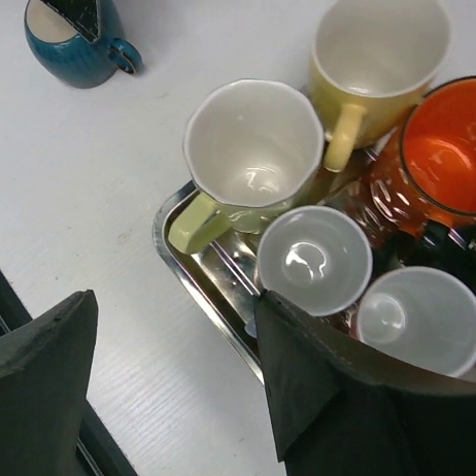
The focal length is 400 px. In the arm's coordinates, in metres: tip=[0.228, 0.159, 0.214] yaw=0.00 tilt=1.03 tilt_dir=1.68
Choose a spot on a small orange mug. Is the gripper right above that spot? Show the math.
Small orange mug: at (438, 177)
Where the gripper would land: (220, 305)
Offset right in the picture ≈ 0.177 m
Offset up in the picture ≈ 0.100 m
Picture right, in the arm's axes = (cos(yaw), sin(yaw)) = (cos(0.00), sin(0.00)) = (1.000, 0.000)
Picture up, in the arm's axes = (-sin(yaw), cos(yaw)) = (0.000, 1.000)
Move = offset right × picture right + offset up × picture up = 0.177 × (1.000, 0.000) + 0.100 × (0.000, 1.000) = (0.177, 0.100) m
Target = tip + move = (0.228, 0.159) + (0.177, 0.100) = (0.405, 0.259) m
Distance to move = √(0.177² + 0.100²) = 0.203 m
Lined up (within 0.02 m)? 0.203 ≥ 0.02, so no
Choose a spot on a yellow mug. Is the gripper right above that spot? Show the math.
Yellow mug: at (378, 51)
Where the gripper would land: (220, 305)
Offset right in the picture ≈ 0.122 m
Offset up in the picture ≈ 0.179 m
Picture right, in the arm's axes = (cos(yaw), sin(yaw)) = (cos(0.00), sin(0.00)) = (1.000, 0.000)
Picture up, in the arm's axes = (-sin(yaw), cos(yaw)) = (0.000, 1.000)
Move = offset right × picture right + offset up × picture up = 0.122 × (1.000, 0.000) + 0.179 × (0.000, 1.000) = (0.122, 0.179) m
Target = tip + move = (0.228, 0.159) + (0.122, 0.179) = (0.350, 0.338) m
Distance to move = √(0.122² + 0.179²) = 0.217 m
Lined up (within 0.02 m)? 0.217 ≥ 0.02, so no
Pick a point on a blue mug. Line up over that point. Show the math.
Blue mug: at (82, 64)
Where the gripper would land: (220, 305)
Offset right in the picture ≈ -0.113 m
Offset up in the picture ≈ 0.210 m
Picture right, in the arm's axes = (cos(yaw), sin(yaw)) = (cos(0.00), sin(0.00)) = (1.000, 0.000)
Picture up, in the arm's axes = (-sin(yaw), cos(yaw)) = (0.000, 1.000)
Move = offset right × picture right + offset up × picture up = -0.113 × (1.000, 0.000) + 0.210 × (0.000, 1.000) = (-0.113, 0.210) m
Target = tip + move = (0.228, 0.159) + (-0.113, 0.210) = (0.115, 0.369) m
Distance to move = √((-0.113)² + 0.210²) = 0.238 m
Lined up before moving (within 0.02 m)? 0.238 ≥ 0.02, so no
